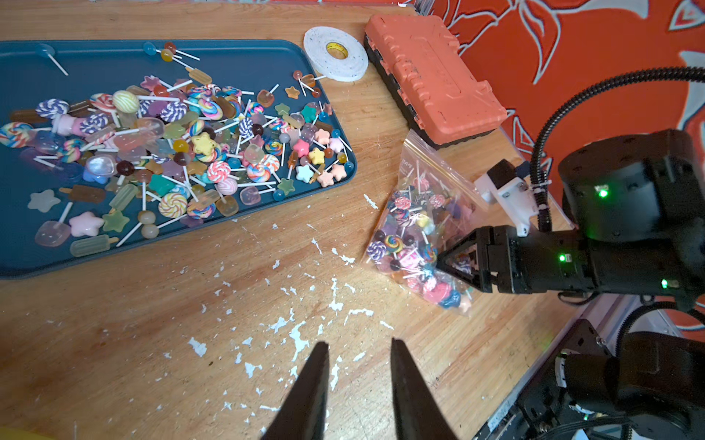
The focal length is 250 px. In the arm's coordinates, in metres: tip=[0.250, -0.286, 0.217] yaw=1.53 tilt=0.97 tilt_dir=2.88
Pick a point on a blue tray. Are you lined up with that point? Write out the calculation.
Blue tray: pixel (250, 65)
Going straight down, the gripper lands at: (298, 348)
Offset right in the image ~ -0.114 m
Offset up in the image ~ 0.372 m
Image right, in the arm's axes = (cos(yaw), sin(yaw)) = (cos(1.53), sin(1.53)) = (0.041, 0.999)
Image up, in the arm's axes = (-sin(yaw), cos(yaw)) = (-0.999, 0.041)
Move = offset right * image right + offset up * image up = -0.114 * (0.041, 0.999) + 0.372 * (-0.999, 0.041) = (-0.376, -0.099) m
Goal = tip + move = (0.250, -0.286) + (-0.376, -0.099) = (-0.126, -0.385) m
Distance to move = sqrt((-0.376)**2 + (-0.099)**2) = 0.389 m
Lined up (within 0.02 m)? 0.389 >= 0.02, so no
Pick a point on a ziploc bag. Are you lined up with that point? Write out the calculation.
Ziploc bag: pixel (434, 211)
Going straight down, the gripper lands at: (298, 348)
Offset right in the image ~ 0.184 m
Offset up in the image ~ 0.174 m
Image right, in the arm's axes = (cos(yaw), sin(yaw)) = (cos(1.53), sin(1.53)) = (0.041, 0.999)
Image up, in the arm's axes = (-sin(yaw), cos(yaw)) = (-0.999, 0.041)
Move = offset right * image right + offset up * image up = 0.184 * (0.041, 0.999) + 0.174 * (-0.999, 0.041) = (-0.166, 0.191) m
Goal = tip + move = (0.250, -0.286) + (-0.166, 0.191) = (0.084, -0.095) m
Distance to move = sqrt((-0.166)**2 + 0.191**2) = 0.253 m
Lined up (within 0.02 m)? 0.253 >= 0.02, so no
